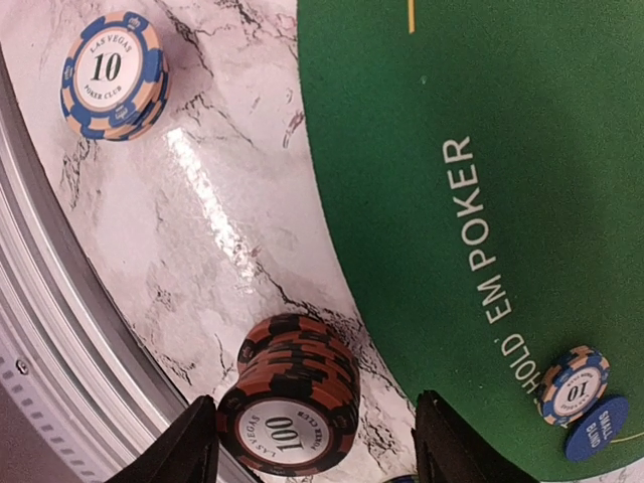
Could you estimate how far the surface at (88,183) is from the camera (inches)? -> ~4.6 in
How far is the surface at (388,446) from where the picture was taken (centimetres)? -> ~13.9 cm
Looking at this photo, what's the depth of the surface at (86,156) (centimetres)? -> ~11.4 cm
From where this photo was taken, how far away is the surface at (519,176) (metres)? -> ~0.106 m
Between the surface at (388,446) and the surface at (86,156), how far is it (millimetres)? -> ~181 mm
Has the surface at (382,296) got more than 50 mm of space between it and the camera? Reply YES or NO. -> YES
